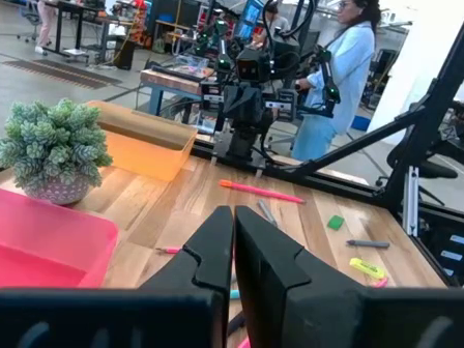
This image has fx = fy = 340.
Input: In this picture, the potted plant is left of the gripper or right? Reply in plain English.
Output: Measured against the claw, the potted plant lies left.
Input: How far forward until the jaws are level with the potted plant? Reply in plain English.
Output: Projected onto the approach axis, the distance from the fingertips to the potted plant comes to 30.3 cm.
